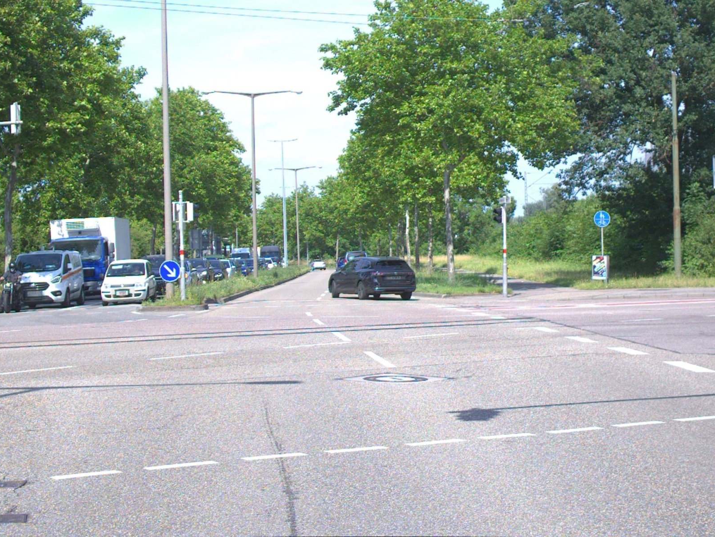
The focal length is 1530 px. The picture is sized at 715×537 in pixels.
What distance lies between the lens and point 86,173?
75.0m

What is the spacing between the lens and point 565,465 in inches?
410

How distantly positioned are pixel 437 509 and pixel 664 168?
208ft

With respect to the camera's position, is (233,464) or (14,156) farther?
(14,156)

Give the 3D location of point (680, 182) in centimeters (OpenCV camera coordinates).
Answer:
(1380, -365, 6534)

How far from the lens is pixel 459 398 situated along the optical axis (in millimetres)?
14901

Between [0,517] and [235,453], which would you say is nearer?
[0,517]

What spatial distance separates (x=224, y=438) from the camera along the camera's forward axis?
11783 mm

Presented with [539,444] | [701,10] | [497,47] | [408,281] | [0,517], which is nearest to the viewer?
[0,517]

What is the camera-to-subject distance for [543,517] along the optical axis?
8.45 m

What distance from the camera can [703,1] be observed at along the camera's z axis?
206ft

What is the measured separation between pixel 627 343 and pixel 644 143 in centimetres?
4143

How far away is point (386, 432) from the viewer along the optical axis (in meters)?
12.2

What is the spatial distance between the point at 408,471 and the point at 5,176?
58.4 m

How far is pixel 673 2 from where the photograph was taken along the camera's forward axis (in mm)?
62913

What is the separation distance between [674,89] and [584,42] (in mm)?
6667

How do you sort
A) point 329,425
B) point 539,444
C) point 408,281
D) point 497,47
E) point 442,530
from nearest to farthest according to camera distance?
point 442,530, point 539,444, point 329,425, point 408,281, point 497,47

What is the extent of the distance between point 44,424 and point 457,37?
45.3 metres

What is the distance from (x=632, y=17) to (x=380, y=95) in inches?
502

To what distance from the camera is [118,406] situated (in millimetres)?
14273

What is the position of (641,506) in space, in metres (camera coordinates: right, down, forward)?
(1.63, 1.35, 8.77)

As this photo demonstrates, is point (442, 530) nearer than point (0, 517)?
Yes

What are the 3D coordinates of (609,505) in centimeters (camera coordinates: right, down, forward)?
(145, 135, 879)
